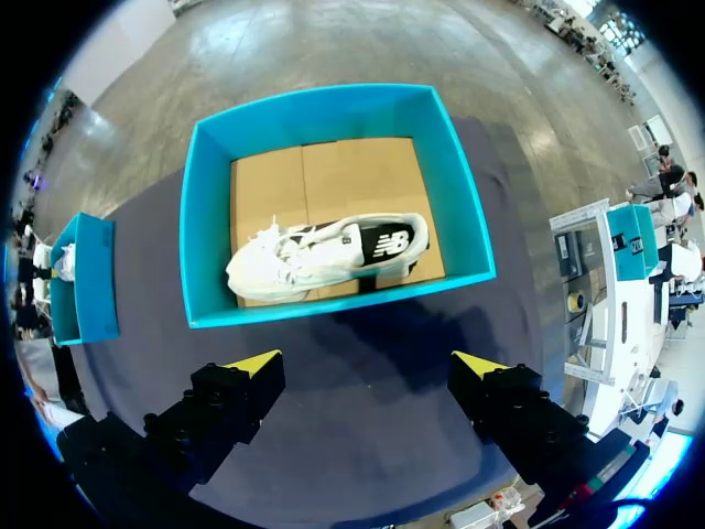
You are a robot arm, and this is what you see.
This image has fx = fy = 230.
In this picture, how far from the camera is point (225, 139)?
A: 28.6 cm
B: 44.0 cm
A
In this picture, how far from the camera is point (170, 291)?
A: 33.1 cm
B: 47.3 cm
A
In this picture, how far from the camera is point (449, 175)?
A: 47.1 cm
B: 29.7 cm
B
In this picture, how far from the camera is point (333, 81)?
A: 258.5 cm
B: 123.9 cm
B
